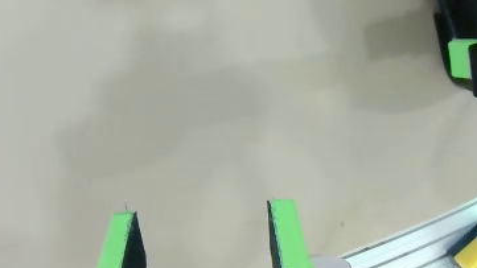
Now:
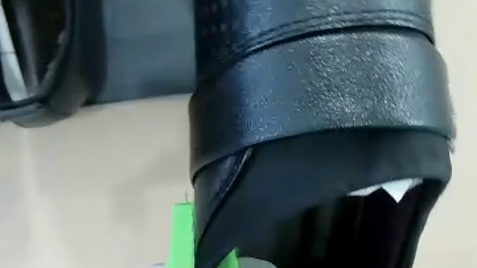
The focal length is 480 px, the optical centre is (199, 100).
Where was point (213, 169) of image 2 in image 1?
on the gripper
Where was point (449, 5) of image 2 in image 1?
out of view
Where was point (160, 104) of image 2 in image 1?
out of view
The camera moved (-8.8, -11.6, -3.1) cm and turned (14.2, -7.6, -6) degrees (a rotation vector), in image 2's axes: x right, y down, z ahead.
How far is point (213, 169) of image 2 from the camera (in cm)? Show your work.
Same point in image 1: it moves with the camera, so can't triangulate
Depth: about 10.7 cm
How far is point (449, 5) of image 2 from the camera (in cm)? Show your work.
Same point in image 1: out of view, so can't triangulate
Depth: about 39.6 cm
